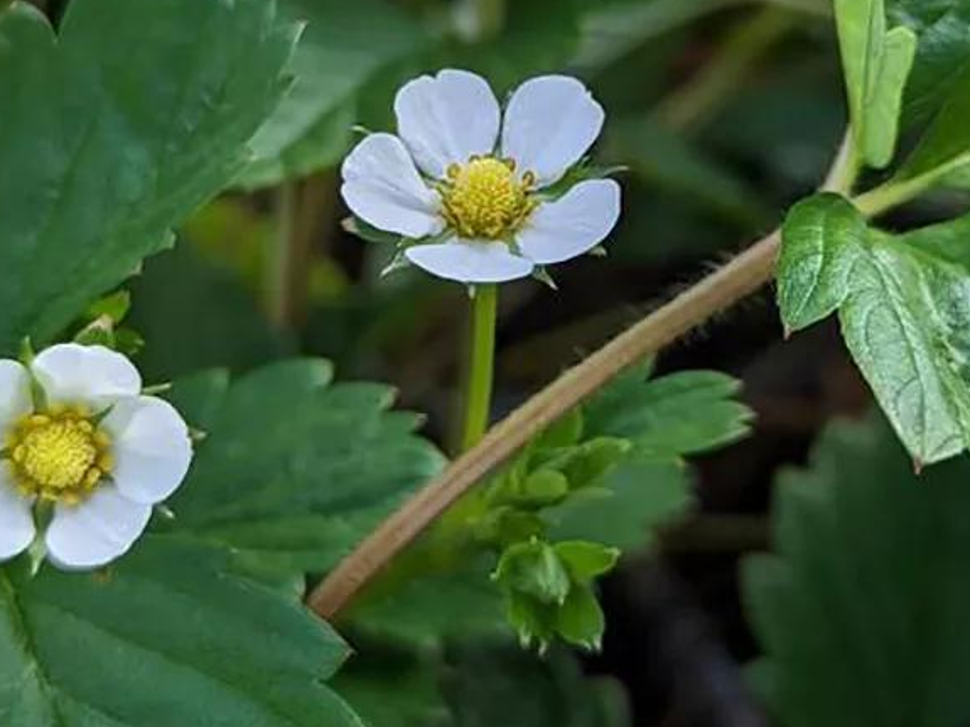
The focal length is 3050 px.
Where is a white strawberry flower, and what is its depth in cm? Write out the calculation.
Pixel: (485, 177)
Endpoints: (341, 177), (619, 186)
Size in pixels = √((619 - 341)² + (186 - 177)²) = 278 px
Real size ≈ 1.7 cm
Depth = focal length · real size / size in pixels = 3050 · 1.7 / 278 = 18.7 cm
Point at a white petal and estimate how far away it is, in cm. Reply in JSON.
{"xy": [468, 260], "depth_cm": 17.7}
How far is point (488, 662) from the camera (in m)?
0.238
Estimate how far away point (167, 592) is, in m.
0.179
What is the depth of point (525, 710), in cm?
23.5
